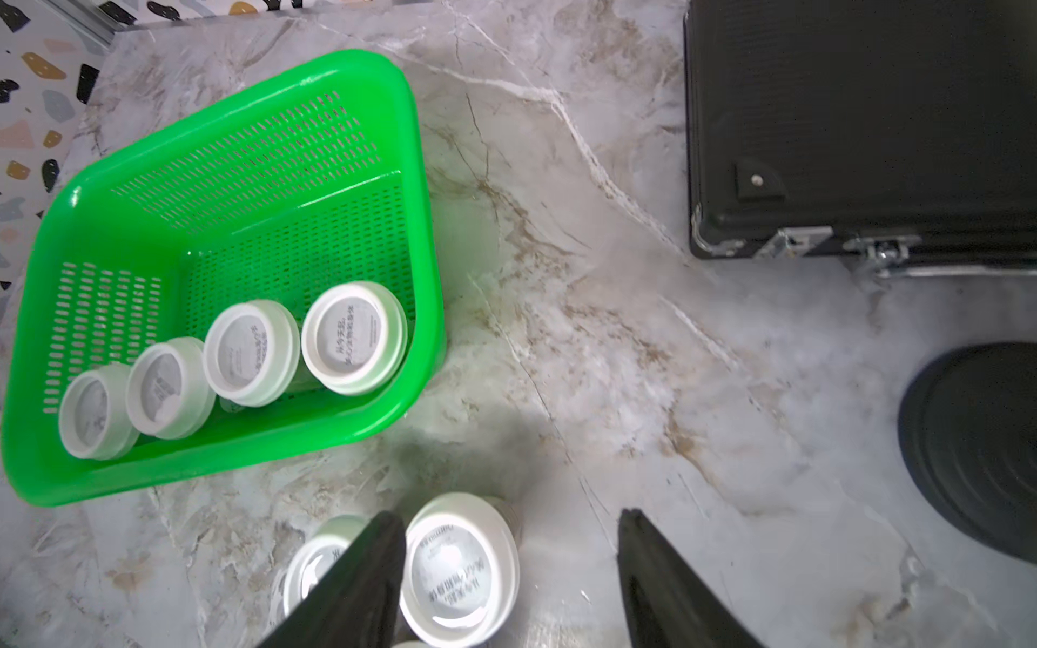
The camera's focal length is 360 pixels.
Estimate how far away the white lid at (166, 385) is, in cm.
25.6
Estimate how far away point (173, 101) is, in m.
0.474
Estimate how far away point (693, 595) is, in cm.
6.5
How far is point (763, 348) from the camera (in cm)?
25.1
